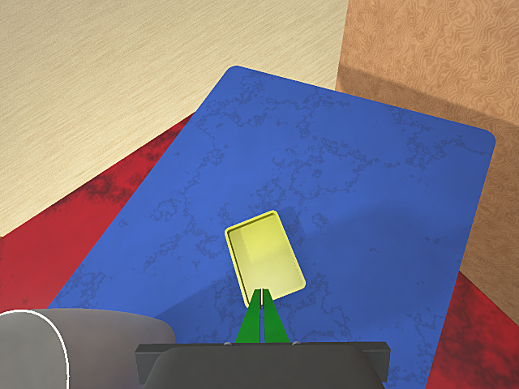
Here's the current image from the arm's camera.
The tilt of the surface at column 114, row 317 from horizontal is 84°.
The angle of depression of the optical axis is 65°.
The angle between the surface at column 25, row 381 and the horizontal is 84°.
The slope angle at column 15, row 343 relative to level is 86°.
